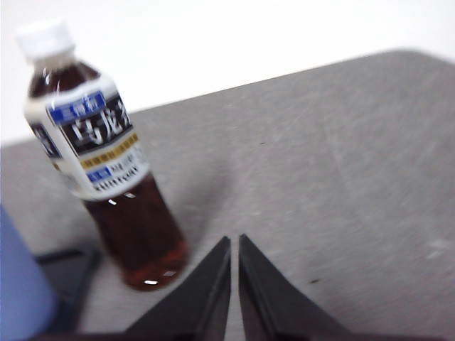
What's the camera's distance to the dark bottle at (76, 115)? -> 0.19 metres
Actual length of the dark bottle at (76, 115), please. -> 0.21 metres
